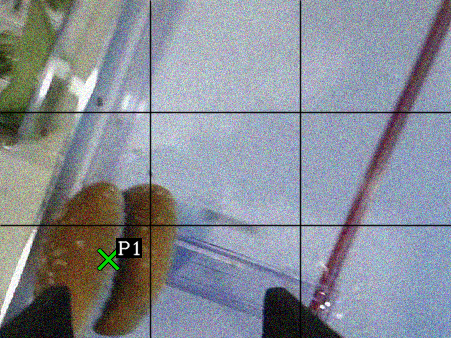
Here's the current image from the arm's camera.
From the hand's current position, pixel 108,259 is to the left.
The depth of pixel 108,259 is 0.192 metres.
